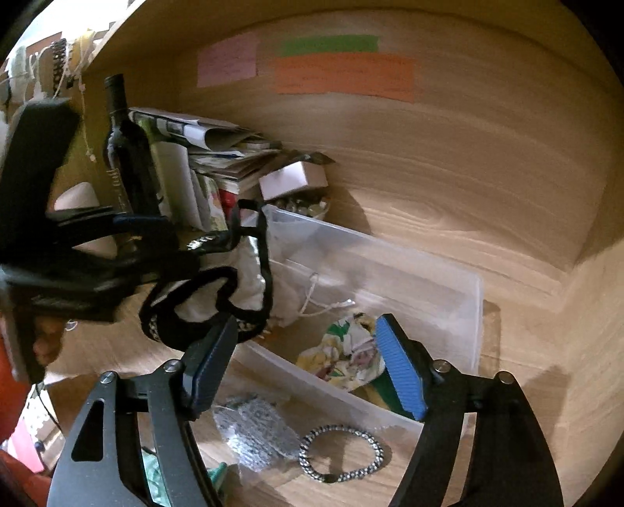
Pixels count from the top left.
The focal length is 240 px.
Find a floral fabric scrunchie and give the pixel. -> (347, 357)
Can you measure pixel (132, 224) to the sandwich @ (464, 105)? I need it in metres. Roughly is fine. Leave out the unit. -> Not visible
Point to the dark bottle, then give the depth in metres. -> (125, 148), 0.22 metres
